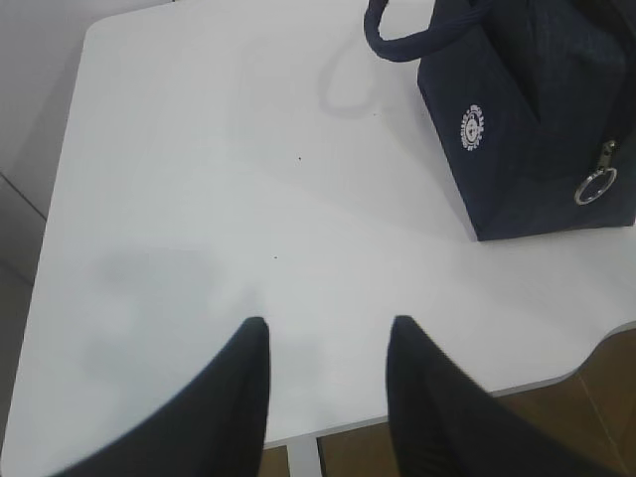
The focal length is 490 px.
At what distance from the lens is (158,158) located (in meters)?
0.505

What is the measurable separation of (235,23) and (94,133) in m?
0.231

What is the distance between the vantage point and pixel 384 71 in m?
0.534

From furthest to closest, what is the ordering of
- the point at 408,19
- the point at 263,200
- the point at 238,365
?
the point at 408,19 → the point at 263,200 → the point at 238,365

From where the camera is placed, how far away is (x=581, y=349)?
0.328 metres

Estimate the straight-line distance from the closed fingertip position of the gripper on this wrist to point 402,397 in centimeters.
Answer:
2.4

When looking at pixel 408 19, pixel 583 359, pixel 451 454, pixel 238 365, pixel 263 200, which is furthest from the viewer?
pixel 408 19

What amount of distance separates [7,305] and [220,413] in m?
0.893

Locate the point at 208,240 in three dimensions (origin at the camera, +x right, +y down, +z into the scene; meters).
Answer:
(-0.097, 0.017, 0.431)

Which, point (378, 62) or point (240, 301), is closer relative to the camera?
point (240, 301)

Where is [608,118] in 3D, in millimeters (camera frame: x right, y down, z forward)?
(165, -59, 280)

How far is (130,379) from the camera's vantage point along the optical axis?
14.31 inches

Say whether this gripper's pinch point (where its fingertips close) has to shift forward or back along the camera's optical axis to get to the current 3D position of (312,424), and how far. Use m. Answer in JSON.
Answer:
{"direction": "forward", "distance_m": 0.204}

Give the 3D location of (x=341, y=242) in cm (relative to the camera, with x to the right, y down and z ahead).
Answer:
(1.9, 1.7, 40.8)

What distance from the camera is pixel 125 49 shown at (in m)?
0.640

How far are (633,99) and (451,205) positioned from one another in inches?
6.50

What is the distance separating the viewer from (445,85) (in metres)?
0.419

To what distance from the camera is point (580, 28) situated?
0.873 ft

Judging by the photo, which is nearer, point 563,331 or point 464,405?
point 464,405

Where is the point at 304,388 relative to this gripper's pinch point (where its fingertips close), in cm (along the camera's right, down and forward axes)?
(-1.2, 8.0, 22.0)

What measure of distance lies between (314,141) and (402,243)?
0.150 metres

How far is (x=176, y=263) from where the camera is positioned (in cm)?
42.0

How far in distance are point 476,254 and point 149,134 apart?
14.17 inches

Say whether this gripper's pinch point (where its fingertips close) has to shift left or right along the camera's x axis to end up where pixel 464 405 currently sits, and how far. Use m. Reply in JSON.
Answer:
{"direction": "right", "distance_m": 0.021}

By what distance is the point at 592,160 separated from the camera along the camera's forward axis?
0.301 meters

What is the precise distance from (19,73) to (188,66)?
0.255 metres

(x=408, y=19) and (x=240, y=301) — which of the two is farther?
(x=408, y=19)
